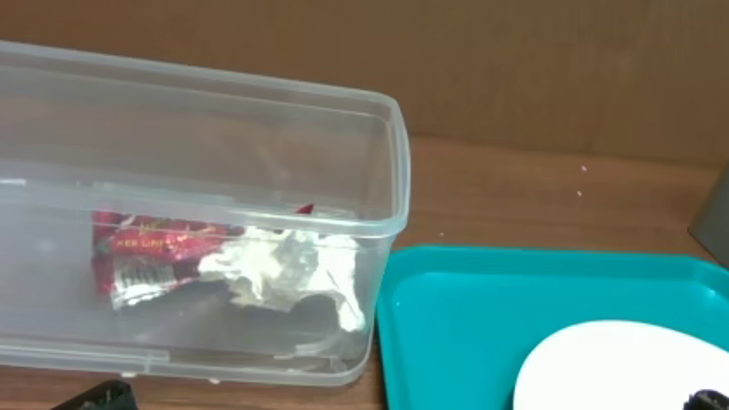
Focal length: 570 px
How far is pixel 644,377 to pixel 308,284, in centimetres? Roughly 20.8 centimetres.
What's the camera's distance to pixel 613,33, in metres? 0.570 metres or so.
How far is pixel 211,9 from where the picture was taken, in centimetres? I'd estimate 55.2 centimetres.
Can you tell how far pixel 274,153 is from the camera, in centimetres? 42.9 centimetres from the camera.
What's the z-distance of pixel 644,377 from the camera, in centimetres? Roughly 32.1 centimetres.
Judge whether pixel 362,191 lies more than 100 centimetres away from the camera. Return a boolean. false
